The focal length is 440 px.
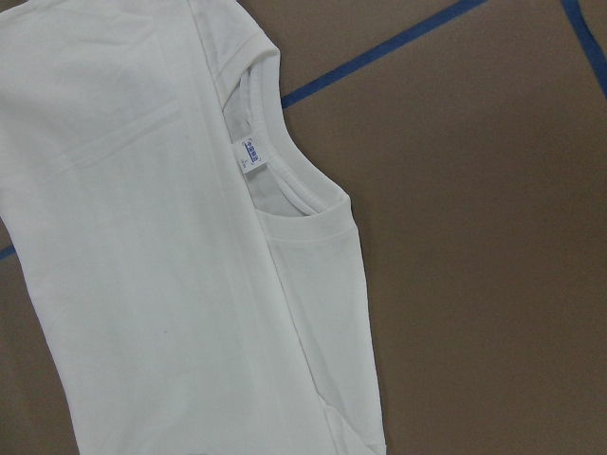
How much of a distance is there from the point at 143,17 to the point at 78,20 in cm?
8.7

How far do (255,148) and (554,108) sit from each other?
0.764 feet

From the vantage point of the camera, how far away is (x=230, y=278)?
1.289 feet

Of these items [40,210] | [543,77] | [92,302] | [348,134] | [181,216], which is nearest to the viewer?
[543,77]

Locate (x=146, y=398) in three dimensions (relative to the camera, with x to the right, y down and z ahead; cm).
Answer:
(-15.3, 16.7, 42.5)

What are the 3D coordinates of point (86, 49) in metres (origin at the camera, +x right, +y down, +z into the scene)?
(-0.227, -0.184, 0.457)

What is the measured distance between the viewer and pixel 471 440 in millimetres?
325

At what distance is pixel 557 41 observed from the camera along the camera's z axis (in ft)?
1.007

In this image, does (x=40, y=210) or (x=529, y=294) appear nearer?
(x=529, y=294)

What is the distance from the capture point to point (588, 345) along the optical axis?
30.0 cm

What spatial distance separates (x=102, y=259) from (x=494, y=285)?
363 mm

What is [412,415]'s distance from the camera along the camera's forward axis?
34.1 cm

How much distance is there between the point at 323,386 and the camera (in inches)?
14.28

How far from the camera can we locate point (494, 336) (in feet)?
1.052

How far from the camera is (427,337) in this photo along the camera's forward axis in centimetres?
33.7

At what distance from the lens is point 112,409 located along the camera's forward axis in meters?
0.437

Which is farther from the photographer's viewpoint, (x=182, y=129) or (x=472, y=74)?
(x=182, y=129)

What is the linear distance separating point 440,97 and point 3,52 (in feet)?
1.605

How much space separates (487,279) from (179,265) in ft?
0.875

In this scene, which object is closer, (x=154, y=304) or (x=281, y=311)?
(x=281, y=311)

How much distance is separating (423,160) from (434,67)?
71 mm

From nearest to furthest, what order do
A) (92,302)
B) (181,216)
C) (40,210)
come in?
(181,216) → (92,302) → (40,210)

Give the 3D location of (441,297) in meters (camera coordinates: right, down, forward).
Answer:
(0.104, 0.054, 0.334)
